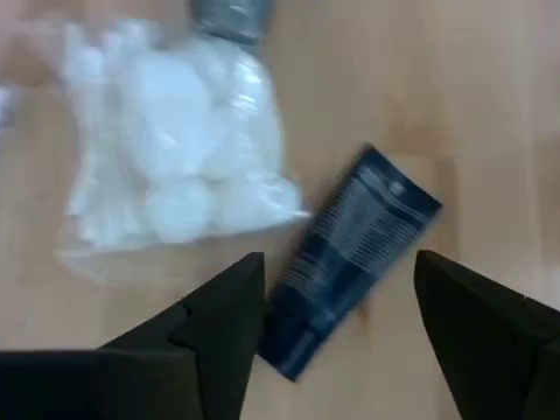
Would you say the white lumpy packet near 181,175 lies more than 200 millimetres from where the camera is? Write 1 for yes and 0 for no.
0
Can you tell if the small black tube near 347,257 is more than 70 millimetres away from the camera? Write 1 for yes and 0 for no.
1
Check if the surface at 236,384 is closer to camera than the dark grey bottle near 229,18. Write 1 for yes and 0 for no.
1
